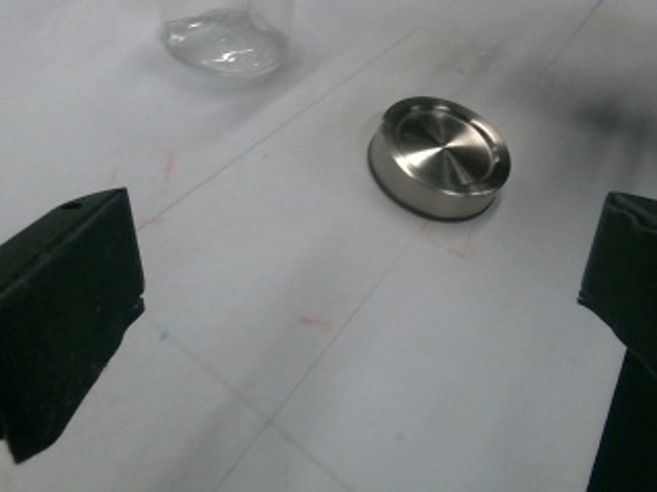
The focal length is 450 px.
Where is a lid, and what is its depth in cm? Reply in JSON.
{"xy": [442, 156], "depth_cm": 22.6}
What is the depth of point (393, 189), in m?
0.22
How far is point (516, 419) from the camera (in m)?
0.18
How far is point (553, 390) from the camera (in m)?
0.19
